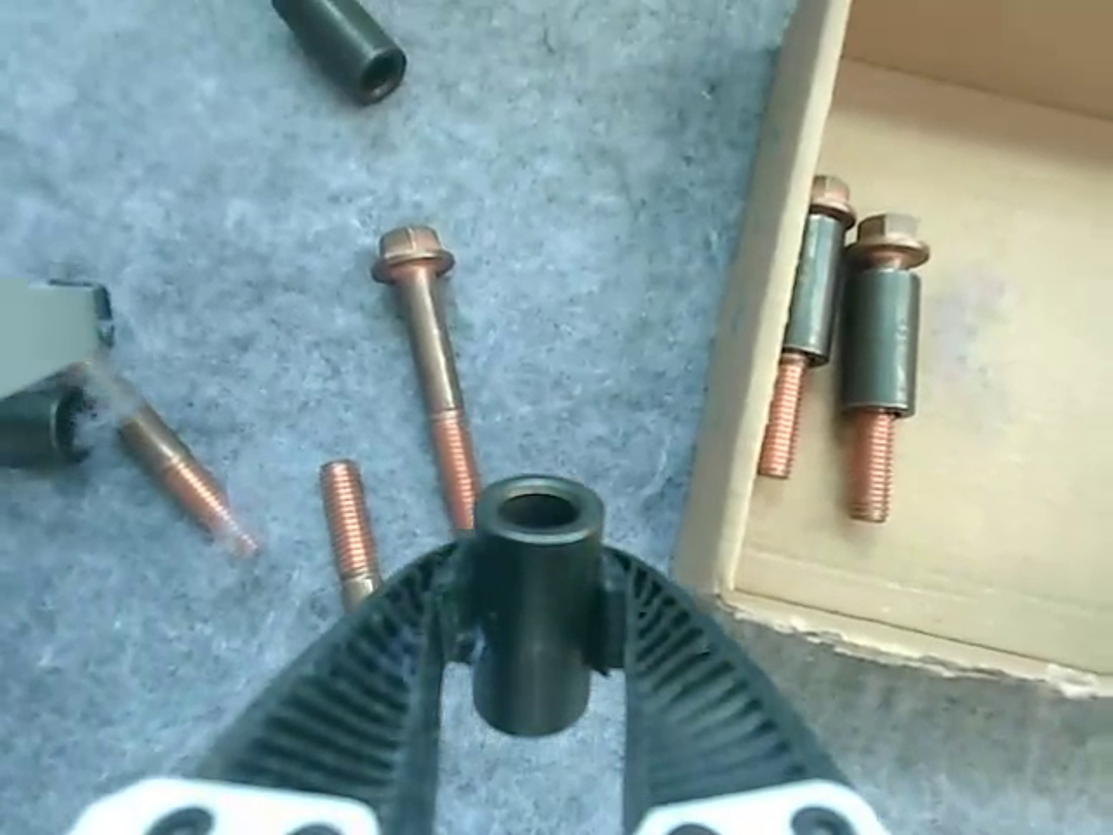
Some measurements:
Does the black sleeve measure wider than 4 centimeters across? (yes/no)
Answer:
No
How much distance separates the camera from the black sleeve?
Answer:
11.0 centimeters
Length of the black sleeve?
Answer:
4.0 centimeters
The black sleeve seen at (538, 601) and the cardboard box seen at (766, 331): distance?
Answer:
7.3 centimeters
